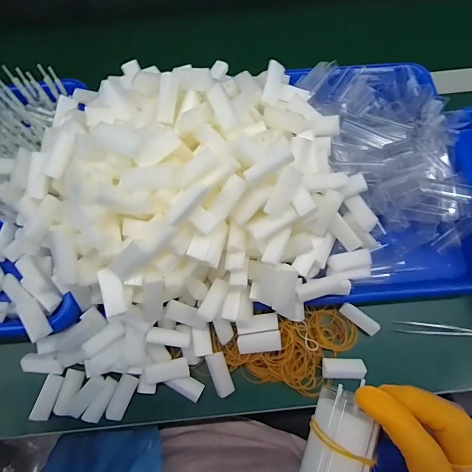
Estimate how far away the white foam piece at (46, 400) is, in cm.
37.5
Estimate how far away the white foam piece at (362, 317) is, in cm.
39.4
